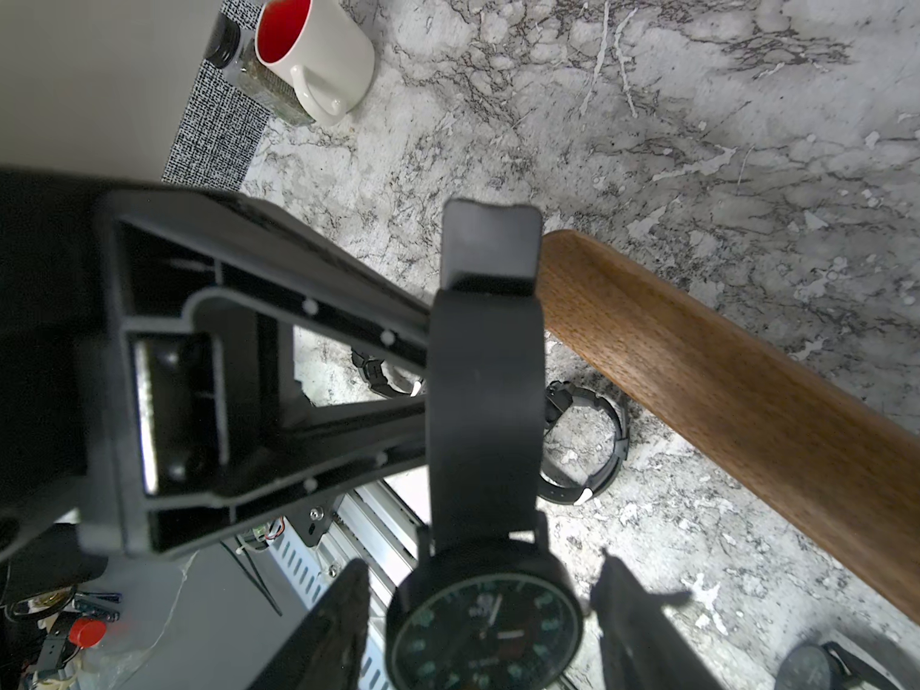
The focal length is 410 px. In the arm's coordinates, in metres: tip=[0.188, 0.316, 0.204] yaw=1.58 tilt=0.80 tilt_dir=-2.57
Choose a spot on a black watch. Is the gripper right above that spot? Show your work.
Black watch: at (483, 636)
Going straight down, the gripper lands at: (486, 585)
Offset right in the image ≈ 0.006 m
Offset up in the image ≈ -0.004 m
Image right, in the arm's axes = (cos(yaw), sin(yaw)) = (cos(1.58), sin(1.58)) = (-0.009, 1.000)
Image up, in the arm's axes = (-sin(yaw), cos(yaw)) = (-1.000, -0.009)
Move = offset right · image right + offset up · image up = 0.006 · (-0.009, 1.000) + (-0.004) · (-1.000, -0.009) = (0.004, 0.006) m
Target = tip + move = (0.188, 0.316) + (0.004, 0.006) = (0.192, 0.322) m
Distance to move = √(0.004² + 0.006²) = 0.007 m
Lined up (within 0.02 m)? 0.007 < 0.02, so yes
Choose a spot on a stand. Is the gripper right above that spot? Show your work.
Stand: at (799, 441)
Going straight down, the gripper lands at: (486, 585)
Offset right in the image ≈ 0.077 m
Offset up in the image ≈ 0.031 m
Image right, in the arm's axes = (cos(yaw), sin(yaw)) = (cos(1.58), sin(1.58)) = (-0.009, 1.000)
Image up, in the arm's axes = (-sin(yaw), cos(yaw)) = (-1.000, -0.009)
Move = offset right · image right + offset up · image up = 0.077 · (-0.009, 1.000) + 0.031 · (-1.000, -0.009) = (-0.032, 0.077) m
Target = tip + move = (0.188, 0.316) + (-0.032, 0.077) = (0.156, 0.393) m
Distance to move = √((-0.032)² + 0.077²) = 0.083 m
Lined up (within 0.02 m)? 0.083 ≥ 0.02, so no
